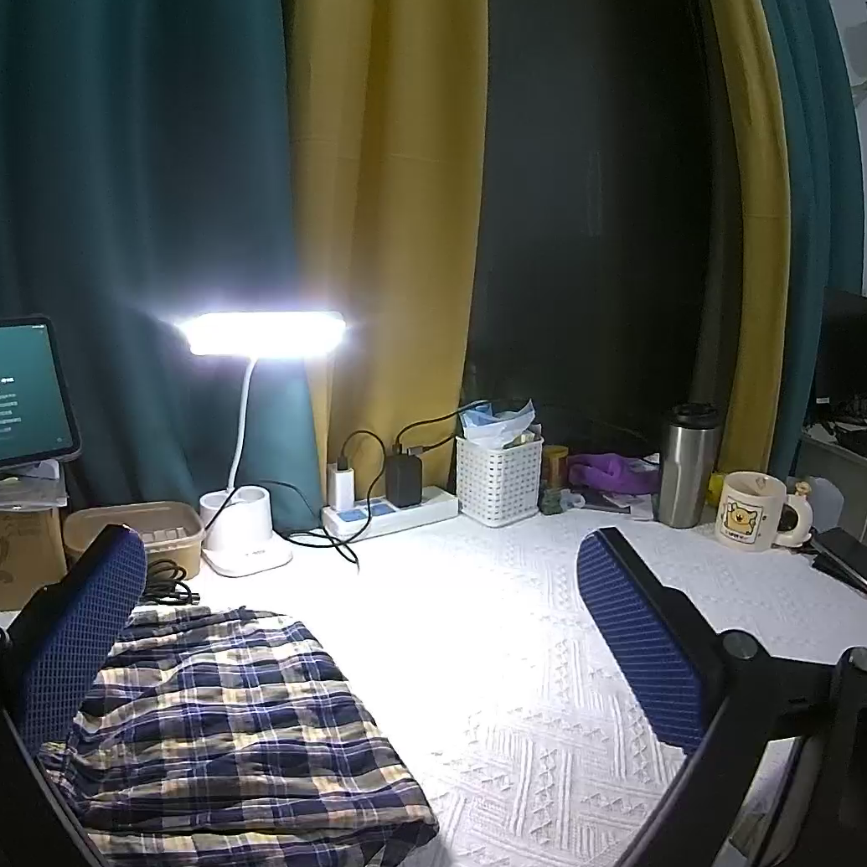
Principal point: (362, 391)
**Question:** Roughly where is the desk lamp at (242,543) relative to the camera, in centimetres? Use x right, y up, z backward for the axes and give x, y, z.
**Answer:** (-15.3, -19.6, -59.9)

